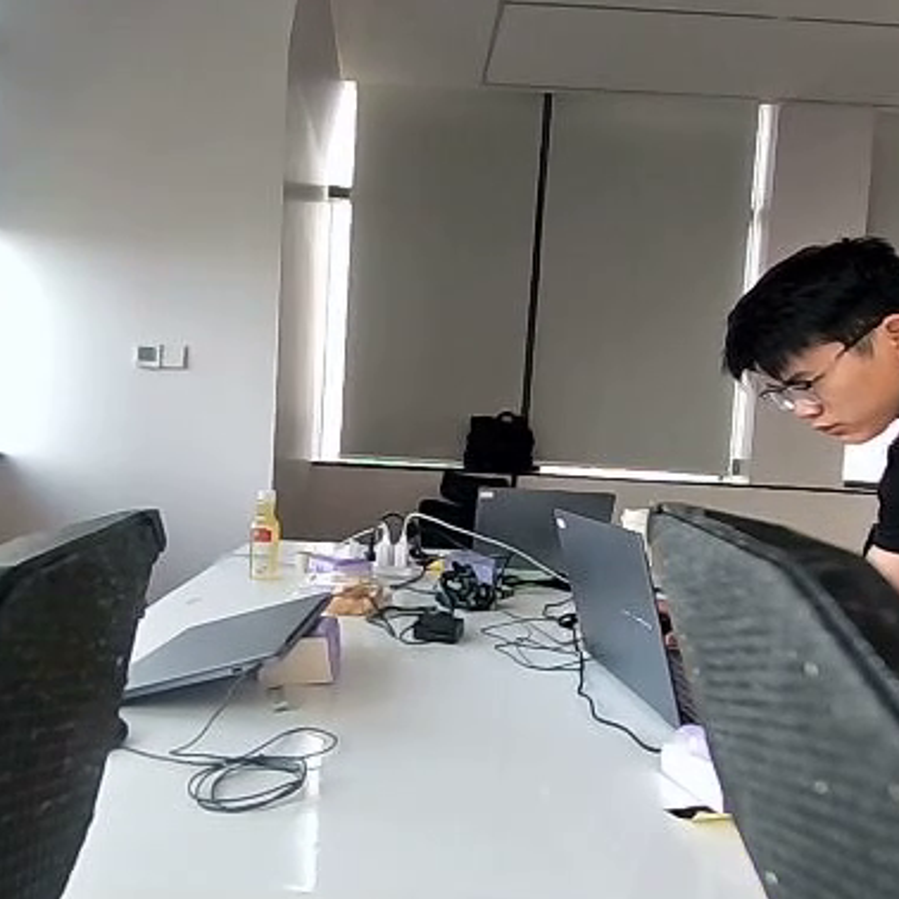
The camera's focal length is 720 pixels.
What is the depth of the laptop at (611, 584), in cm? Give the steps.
Physical size ≈ 25.0 cm
Opposite edges: (590, 518), (650, 706)
Size in the image = √((650 − 590)² + (706 − 518)²) = 197 px
Distance = focal length × physical size / size in the image = 720 × 25.0 / 197 = 91.4 cm
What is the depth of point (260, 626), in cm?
95.5
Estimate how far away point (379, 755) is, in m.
0.726
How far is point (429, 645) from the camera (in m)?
1.134
